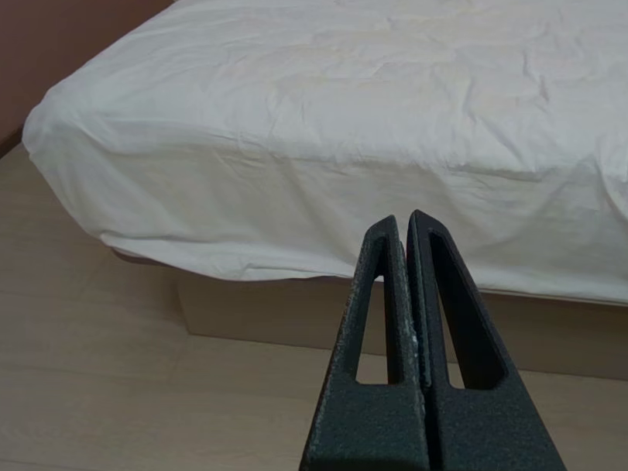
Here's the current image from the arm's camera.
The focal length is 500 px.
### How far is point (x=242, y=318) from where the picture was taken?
About 111.7 cm

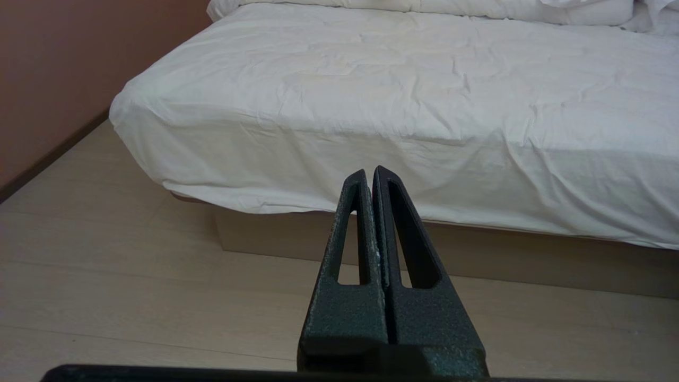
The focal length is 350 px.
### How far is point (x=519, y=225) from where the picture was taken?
About 83.2 cm

